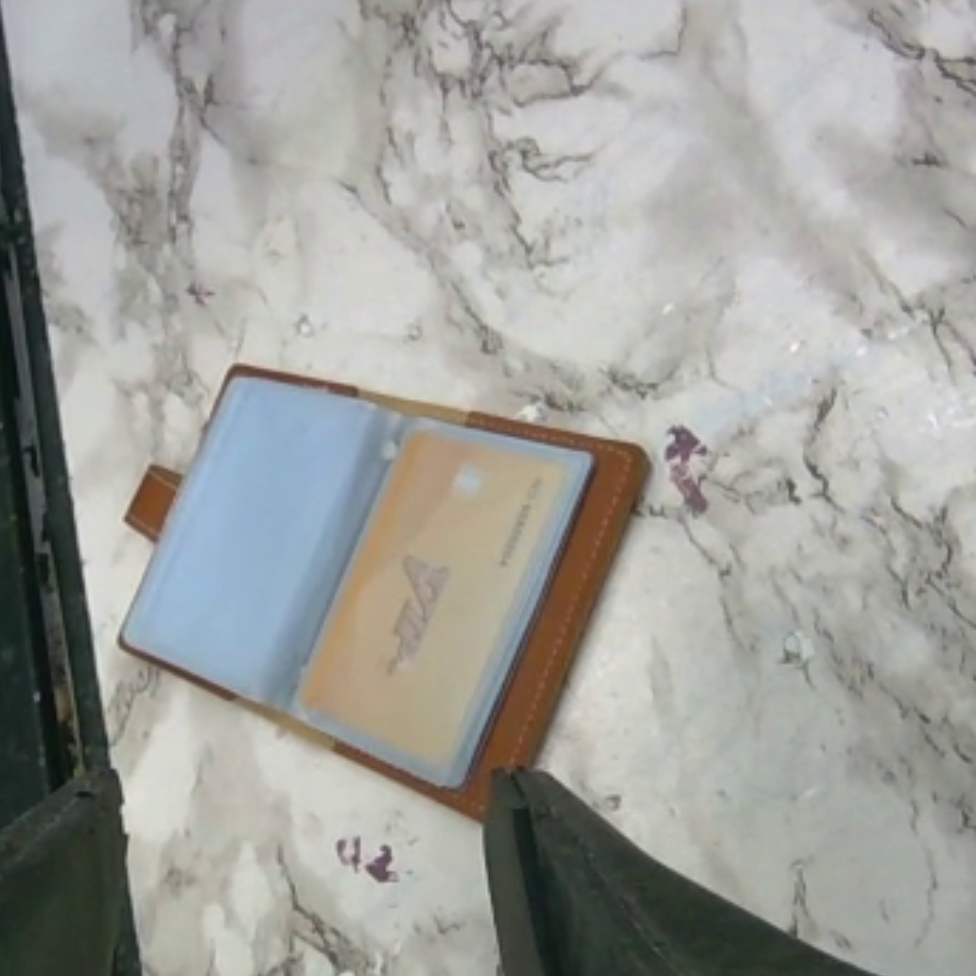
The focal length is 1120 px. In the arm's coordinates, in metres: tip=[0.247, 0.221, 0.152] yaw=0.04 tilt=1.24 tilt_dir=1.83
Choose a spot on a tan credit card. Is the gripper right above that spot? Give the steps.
Tan credit card: at (424, 602)
Spot straight below the gripper: (657, 885)
Error right in the image ≈ -0.055 m
Error up in the image ≈ 0.078 m
Image right, in the arm's axes = (cos(yaw), sin(yaw)) = (cos(0.04), sin(0.04)) = (0.999, 0.040)
Image up, in the arm's axes = (-sin(yaw), cos(yaw)) = (-0.040, 0.999)
Move = error right * image right + error up * image up = -0.055 * (0.999, 0.040) + 0.078 * (-0.040, 0.999) = (-0.058, 0.076) m
Goal = tip + move = (0.247, 0.221) + (-0.058, 0.076) = (0.189, 0.297) m
Length of the move = sqrt((-0.058)^2 + 0.076^2) = 0.096 m
Lined up (within 0.02 m)? 0.096 >= 0.02, so no
